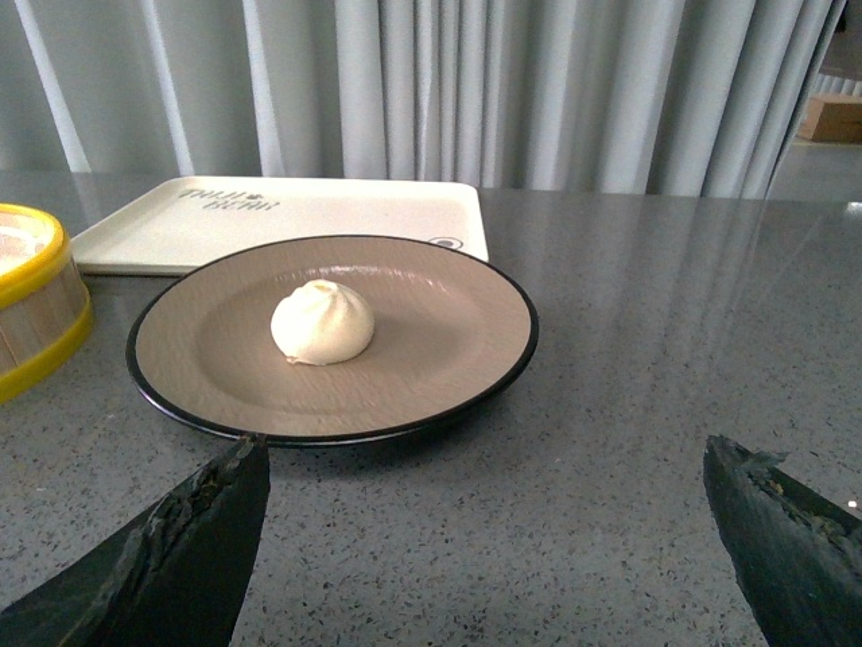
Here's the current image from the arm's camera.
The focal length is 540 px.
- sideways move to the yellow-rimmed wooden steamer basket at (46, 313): left by 9.6 inches
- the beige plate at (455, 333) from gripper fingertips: 8.8 inches
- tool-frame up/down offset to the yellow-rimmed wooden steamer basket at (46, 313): down by 3.3 inches
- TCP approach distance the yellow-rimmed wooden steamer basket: 8.2 inches
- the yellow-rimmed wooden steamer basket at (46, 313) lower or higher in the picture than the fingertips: higher
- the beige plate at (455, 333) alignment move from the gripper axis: right by 0.2 inches, down by 3.7 inches
